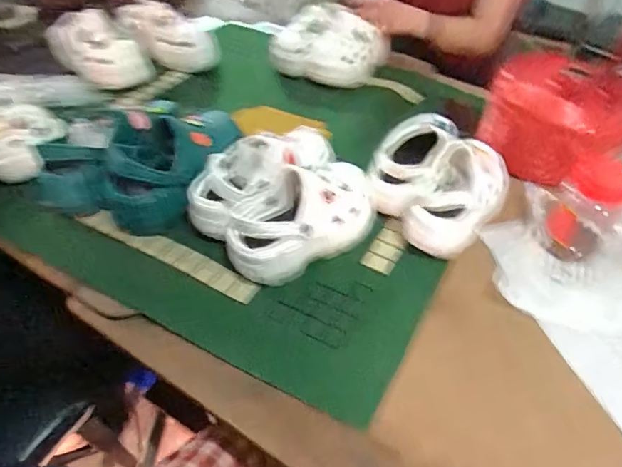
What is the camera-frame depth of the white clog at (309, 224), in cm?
64.3
